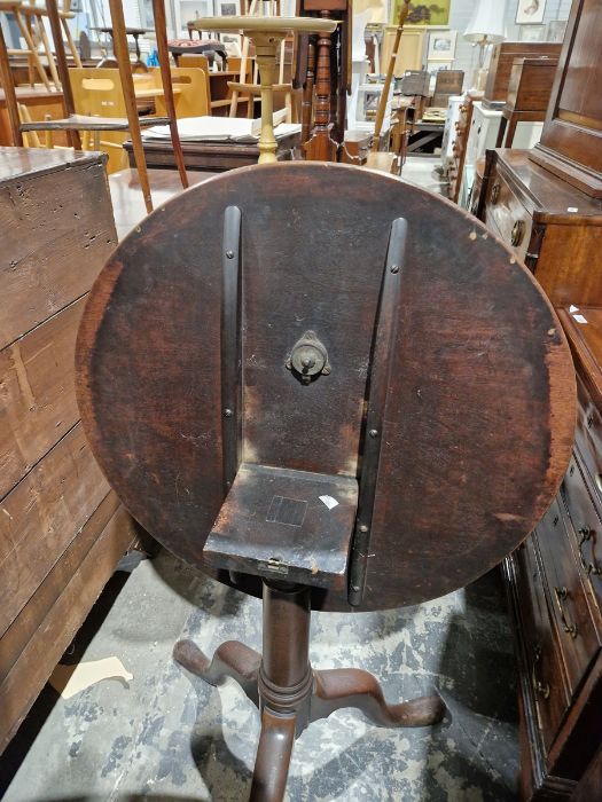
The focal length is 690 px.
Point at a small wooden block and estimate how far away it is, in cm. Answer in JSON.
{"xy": [286, 526], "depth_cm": 106.2}
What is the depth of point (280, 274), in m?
1.024
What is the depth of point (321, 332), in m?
1.043
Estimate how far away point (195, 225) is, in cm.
101.1
